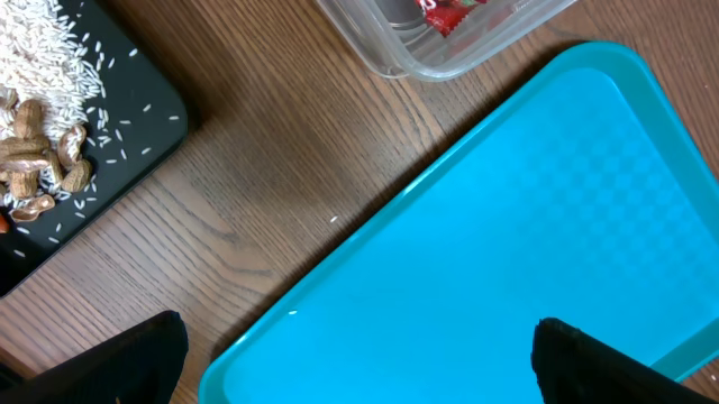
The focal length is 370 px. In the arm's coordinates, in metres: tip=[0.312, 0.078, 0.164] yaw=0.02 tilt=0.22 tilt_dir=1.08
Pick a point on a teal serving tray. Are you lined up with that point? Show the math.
Teal serving tray: at (555, 222)
Where the gripper would land: (333, 187)
Error right in the picture ≈ 0.170 m
Error up in the picture ≈ -0.027 m
Picture right, in the arm's axes = (cos(yaw), sin(yaw)) = (cos(0.02), sin(0.02)) = (1.000, 0.020)
Picture up, in the arm's axes = (-sin(yaw), cos(yaw)) = (-0.020, 1.000)
Move = error right × picture right + error up × picture up = 0.170 × (1.000, 0.020) + (-0.027) × (-0.020, 1.000) = (0.171, -0.024) m
Goal = tip + move = (0.312, 0.078) + (0.171, -0.024) = (0.483, 0.054) m
Length of the move = √(0.171² + (-0.024)²) = 0.173 m
Lined up (within 0.02 m)? 0.173 ≥ 0.02, so no
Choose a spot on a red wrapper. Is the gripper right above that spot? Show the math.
Red wrapper: at (445, 20)
Where the gripper would land: (333, 187)
Error right in the picture ≈ 0.060 m
Error up in the picture ≈ 0.103 m
Picture right, in the arm's axes = (cos(yaw), sin(yaw)) = (cos(0.02), sin(0.02)) = (1.000, 0.020)
Picture up, in the arm's axes = (-sin(yaw), cos(yaw)) = (-0.020, 1.000)
Move = error right × picture right + error up × picture up = 0.060 × (1.000, 0.020) + 0.103 × (-0.020, 1.000) = (0.058, 0.104) m
Goal = tip + move = (0.312, 0.078) + (0.058, 0.104) = (0.370, 0.182) m
Length of the move = √(0.058² + 0.104²) = 0.119 m
Lined up (within 0.02 m)? 0.119 ≥ 0.02, so no
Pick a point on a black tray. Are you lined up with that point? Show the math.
Black tray: at (138, 88)
Where the gripper would land: (333, 187)
Error right in the picture ≈ -0.121 m
Error up in the picture ≈ 0.066 m
Picture right, in the arm's axes = (cos(yaw), sin(yaw)) = (cos(0.02), sin(0.02)) = (1.000, 0.020)
Picture up, in the arm's axes = (-sin(yaw), cos(yaw)) = (-0.020, 1.000)
Move = error right × picture right + error up × picture up = -0.121 × (1.000, 0.020) + 0.066 × (-0.020, 1.000) = (-0.122, 0.064) m
Goal = tip + move = (0.312, 0.078) + (-0.122, 0.064) = (0.190, 0.142) m
Length of the move = √((-0.122)² + 0.064²) = 0.138 m
Lined up (within 0.02 m)? 0.138 ≥ 0.02, so no
